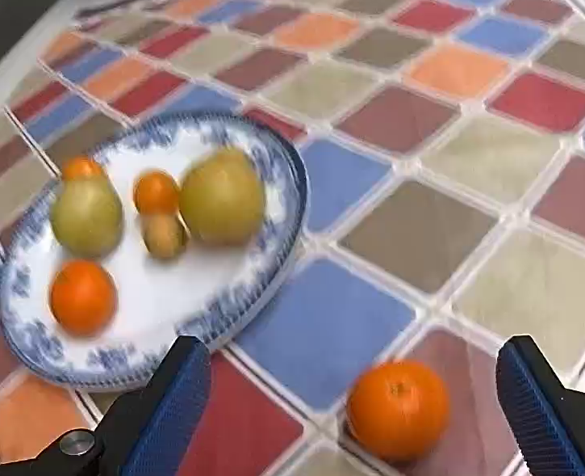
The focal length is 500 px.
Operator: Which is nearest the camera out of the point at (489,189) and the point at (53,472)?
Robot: Out of the point at (489,189) and the point at (53,472), closest to the camera is the point at (53,472).
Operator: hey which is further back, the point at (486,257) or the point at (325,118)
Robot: Seen from the camera, of the point at (486,257) and the point at (325,118) the further one is the point at (325,118).
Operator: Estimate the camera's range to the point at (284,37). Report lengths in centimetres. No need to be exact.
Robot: The camera sees the point at (284,37) at a depth of 46cm.
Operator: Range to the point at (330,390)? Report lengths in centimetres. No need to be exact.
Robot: The depth of the point at (330,390) is 22cm.
